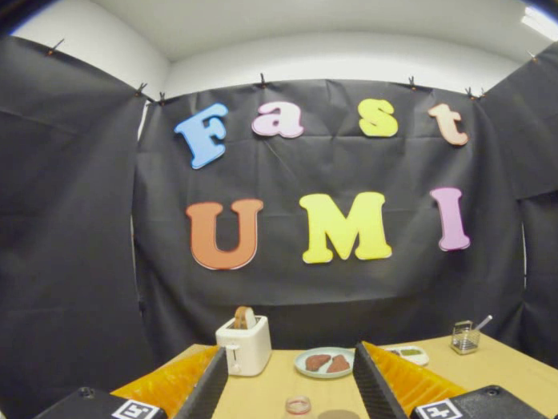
[request] How far into the scene is point (386, 170), counting from the camera?
[reply] approx. 104.6 centimeters
[request] Compute the depth of point (276, 124) in camera coordinates.
[reply] approx. 116.2 centimeters
[request] Along the viewing direction, how far away is point (463, 294)?
[reply] approx. 84.0 centimeters
